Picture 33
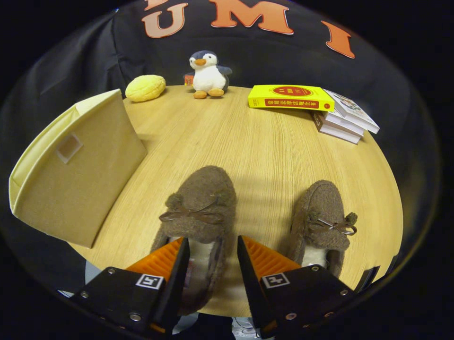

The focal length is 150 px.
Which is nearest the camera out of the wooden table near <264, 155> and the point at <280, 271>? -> It's the point at <280, 271>.
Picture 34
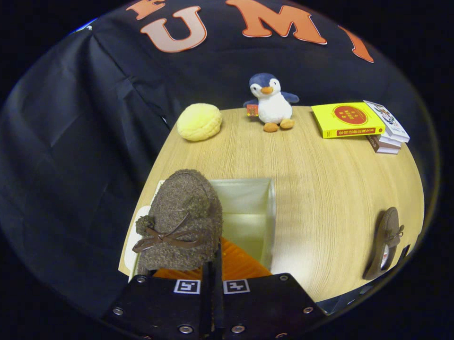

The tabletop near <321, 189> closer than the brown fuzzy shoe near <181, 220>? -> No
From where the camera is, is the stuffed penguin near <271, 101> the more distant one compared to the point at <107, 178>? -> No
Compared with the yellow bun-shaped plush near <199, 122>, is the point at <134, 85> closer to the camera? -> No
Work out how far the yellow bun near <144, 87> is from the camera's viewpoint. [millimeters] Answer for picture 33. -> 441 millimetres or so.
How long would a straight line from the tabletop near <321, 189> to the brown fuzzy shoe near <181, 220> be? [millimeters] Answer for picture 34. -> approx 362 millimetres
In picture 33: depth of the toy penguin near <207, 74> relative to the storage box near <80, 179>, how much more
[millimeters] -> Roughly 291 millimetres farther from the camera.
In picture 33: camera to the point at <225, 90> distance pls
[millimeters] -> Close to 506 millimetres.
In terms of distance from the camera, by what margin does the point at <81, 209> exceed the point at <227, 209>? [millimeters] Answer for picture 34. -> Depth difference is 131 millimetres.
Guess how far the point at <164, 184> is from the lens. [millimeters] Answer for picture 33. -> The depth is 256 millimetres.
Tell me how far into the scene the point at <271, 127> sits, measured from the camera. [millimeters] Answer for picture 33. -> Maybe 371 millimetres.
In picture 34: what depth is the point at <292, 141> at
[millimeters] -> The point at <292, 141> sits about 455 millimetres away.
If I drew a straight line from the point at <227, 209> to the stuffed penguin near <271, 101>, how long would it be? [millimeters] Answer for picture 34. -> Around 395 millimetres.
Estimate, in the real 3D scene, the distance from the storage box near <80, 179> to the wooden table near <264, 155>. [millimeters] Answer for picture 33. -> It's about 325 millimetres.
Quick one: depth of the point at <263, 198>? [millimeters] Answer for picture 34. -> The camera is 246 millimetres from the point at <263, 198>.
